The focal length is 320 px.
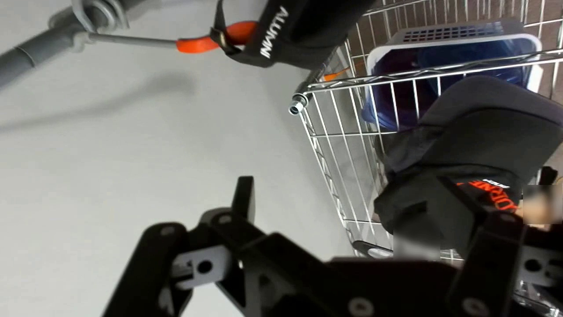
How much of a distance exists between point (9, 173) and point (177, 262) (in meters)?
0.533

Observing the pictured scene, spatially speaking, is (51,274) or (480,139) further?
(51,274)

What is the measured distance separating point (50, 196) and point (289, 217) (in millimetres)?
642

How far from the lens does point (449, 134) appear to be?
0.410 meters

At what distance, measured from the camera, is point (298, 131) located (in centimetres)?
109.5

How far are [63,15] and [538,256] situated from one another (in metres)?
0.542

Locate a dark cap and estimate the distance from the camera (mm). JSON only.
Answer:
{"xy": [484, 141], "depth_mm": 389}

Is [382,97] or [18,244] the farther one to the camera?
[382,97]

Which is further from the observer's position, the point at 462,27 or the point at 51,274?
the point at 462,27

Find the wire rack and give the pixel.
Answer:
[327, 176]

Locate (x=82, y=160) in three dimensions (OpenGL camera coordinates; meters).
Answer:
(-0.349, -0.002, -0.559)

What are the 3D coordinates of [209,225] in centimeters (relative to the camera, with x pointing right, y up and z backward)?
(-2.6, -2.3, -11.3)

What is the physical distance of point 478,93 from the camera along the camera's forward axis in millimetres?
387

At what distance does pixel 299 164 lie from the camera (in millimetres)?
1078

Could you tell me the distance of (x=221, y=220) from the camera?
0.114 metres

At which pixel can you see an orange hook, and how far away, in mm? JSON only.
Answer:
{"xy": [193, 45], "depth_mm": 329}

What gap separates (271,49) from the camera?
0.291 m

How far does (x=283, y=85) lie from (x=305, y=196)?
0.375 m

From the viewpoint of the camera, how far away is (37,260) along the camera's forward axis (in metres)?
0.498

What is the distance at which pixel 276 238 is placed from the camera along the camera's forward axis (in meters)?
0.097

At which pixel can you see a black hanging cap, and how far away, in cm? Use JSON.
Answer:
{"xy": [304, 40], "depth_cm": 28.8}
